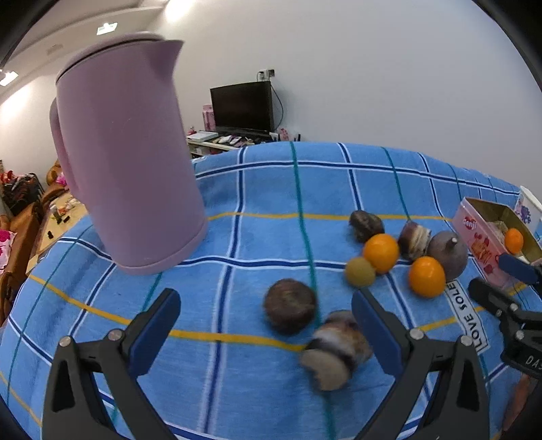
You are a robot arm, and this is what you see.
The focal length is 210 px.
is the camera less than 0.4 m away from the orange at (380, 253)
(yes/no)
Yes
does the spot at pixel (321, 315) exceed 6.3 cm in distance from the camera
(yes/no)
Yes
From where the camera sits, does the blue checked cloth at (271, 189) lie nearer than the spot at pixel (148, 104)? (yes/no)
No
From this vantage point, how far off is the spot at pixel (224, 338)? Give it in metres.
0.134 m from the camera.
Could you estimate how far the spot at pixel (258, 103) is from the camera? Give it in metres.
1.461 m.
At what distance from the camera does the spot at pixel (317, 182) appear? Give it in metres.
Close to 0.266 m.
